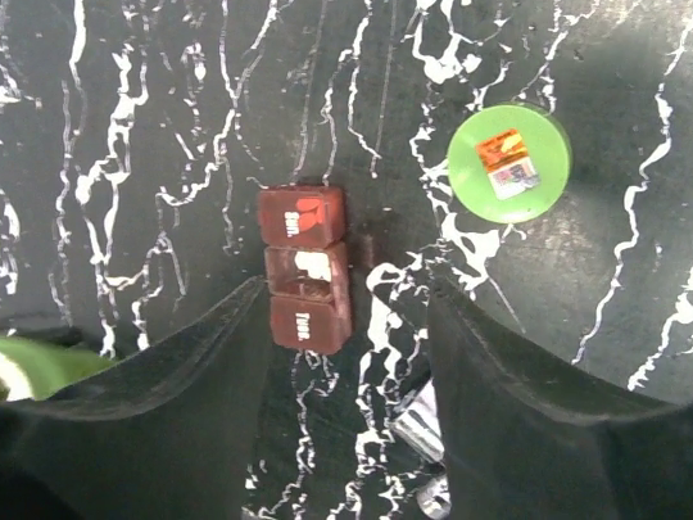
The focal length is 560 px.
Confirm or deny: the green cap at (513, 202) is wider than 11 centimetres. Return a boolean.

False

How far is the green cap at (513, 202) from me, looking through this camera? Give it in cm. Roughly is fine. Just the number.

23

